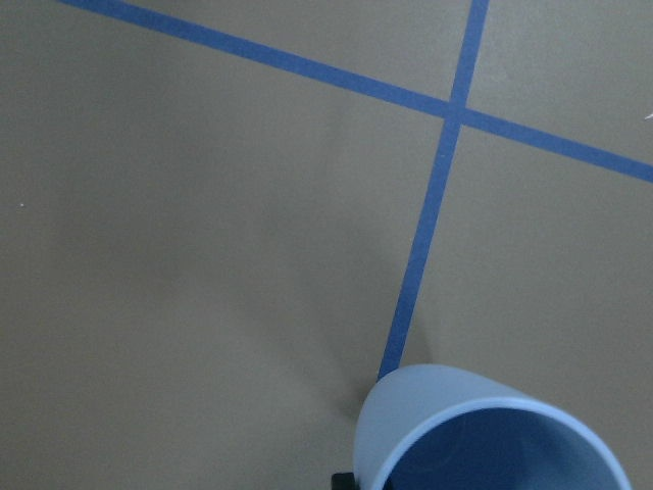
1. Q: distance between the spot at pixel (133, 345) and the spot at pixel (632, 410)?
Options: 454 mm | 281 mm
281 mm
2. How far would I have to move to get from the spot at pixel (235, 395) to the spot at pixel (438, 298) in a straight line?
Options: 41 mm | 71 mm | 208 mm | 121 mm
121 mm
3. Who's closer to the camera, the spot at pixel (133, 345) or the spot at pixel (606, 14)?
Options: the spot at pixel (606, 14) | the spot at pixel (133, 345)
the spot at pixel (133, 345)
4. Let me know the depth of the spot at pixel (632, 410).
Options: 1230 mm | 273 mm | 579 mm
273 mm
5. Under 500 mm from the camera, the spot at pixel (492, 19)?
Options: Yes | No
Yes
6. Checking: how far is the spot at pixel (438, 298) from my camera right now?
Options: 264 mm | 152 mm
264 mm
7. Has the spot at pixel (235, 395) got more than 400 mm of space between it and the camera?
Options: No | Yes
No
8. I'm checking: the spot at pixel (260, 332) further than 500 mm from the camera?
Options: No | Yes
No
